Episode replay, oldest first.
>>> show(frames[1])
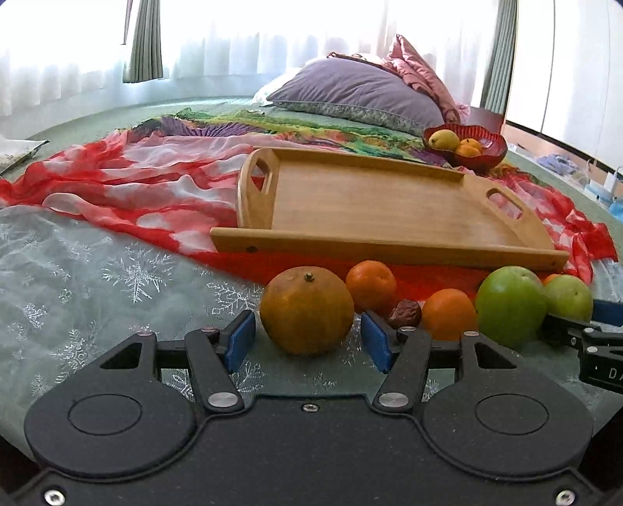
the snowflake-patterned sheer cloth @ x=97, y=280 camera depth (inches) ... 6.7
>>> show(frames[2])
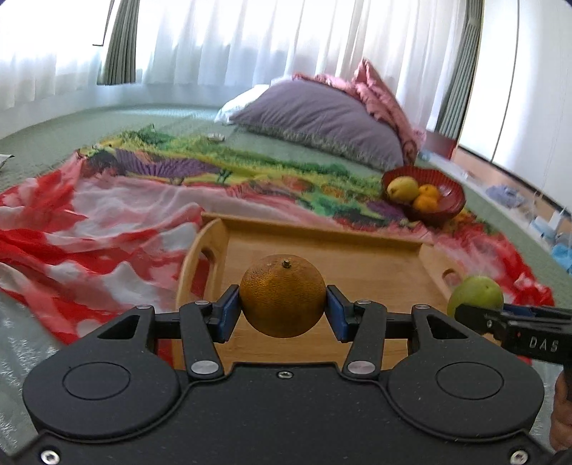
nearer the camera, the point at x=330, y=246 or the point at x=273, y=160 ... point at x=330, y=246
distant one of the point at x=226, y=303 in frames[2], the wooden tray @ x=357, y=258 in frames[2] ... wooden tray @ x=357, y=258 in frames[2]
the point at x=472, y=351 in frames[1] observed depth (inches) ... 3.0
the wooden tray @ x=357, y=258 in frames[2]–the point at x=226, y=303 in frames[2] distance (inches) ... 10.7
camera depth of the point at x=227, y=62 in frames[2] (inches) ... 52.5
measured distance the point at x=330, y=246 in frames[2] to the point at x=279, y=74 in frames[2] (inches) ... 54.3
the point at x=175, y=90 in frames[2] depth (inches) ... 55.1
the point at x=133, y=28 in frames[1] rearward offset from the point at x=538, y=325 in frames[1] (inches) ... 35.0
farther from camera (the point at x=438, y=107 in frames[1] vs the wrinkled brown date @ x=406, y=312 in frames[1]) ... point at x=438, y=107 in frames[1]
